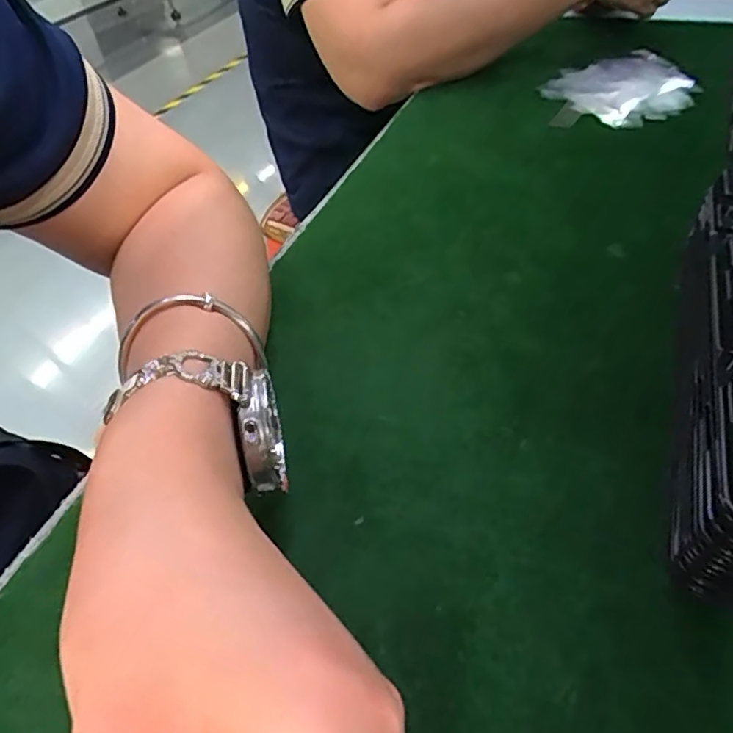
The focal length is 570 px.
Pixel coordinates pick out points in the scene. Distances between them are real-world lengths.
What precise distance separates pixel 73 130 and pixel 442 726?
267 millimetres

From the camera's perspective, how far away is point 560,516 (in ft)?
0.724

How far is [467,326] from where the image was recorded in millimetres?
307

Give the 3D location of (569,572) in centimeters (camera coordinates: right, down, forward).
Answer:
(7.4, 7.5, 20.7)

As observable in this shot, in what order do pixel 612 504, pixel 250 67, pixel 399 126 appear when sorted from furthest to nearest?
pixel 250 67 → pixel 399 126 → pixel 612 504

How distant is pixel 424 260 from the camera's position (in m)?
0.350

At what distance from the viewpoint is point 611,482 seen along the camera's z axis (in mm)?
231

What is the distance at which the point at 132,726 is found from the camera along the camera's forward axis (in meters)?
0.109

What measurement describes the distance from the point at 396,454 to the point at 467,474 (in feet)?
0.104

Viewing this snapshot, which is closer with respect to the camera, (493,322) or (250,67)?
(493,322)

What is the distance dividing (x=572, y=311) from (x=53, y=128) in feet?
0.843

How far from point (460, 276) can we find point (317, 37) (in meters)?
0.360

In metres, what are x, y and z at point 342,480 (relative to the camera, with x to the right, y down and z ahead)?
(-0.010, 0.048, 0.242)

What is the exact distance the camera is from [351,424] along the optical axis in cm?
26.3

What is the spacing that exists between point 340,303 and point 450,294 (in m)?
0.063

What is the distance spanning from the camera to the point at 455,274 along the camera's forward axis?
1.098ft

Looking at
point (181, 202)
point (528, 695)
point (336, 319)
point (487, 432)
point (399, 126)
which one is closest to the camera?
point (528, 695)

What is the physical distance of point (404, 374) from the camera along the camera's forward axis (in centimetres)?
28.3

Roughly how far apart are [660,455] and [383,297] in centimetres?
16.5

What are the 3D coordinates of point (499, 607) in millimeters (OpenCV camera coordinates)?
(47, 85, 201)

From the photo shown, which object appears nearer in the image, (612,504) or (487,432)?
(612,504)

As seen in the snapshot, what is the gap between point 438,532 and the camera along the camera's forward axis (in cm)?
22.2

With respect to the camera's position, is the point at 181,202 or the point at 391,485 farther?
the point at 181,202
